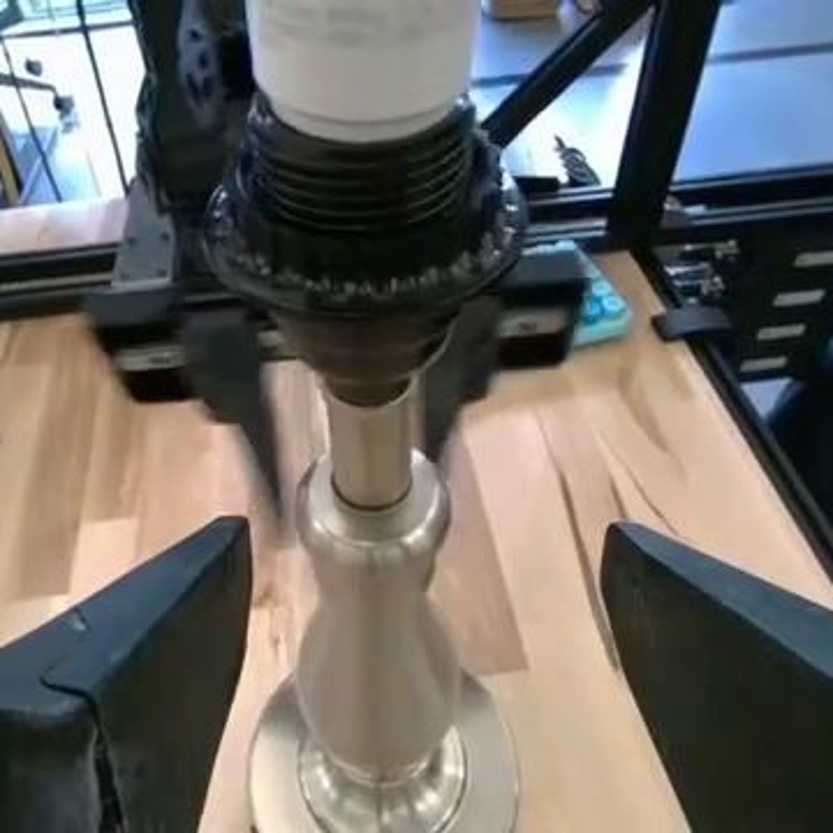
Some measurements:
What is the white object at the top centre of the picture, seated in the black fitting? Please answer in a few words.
The base of a light bulb

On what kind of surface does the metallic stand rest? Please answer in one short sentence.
It rests on a light-coloured wooden tabletop.

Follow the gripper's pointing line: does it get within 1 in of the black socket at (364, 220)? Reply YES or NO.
NO

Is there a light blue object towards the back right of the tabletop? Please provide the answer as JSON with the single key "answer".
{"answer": "yes"}

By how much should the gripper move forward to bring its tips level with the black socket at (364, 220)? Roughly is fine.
3 in

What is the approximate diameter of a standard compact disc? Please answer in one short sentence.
A standard compact disc is approximately 12 centimetres in diameter.

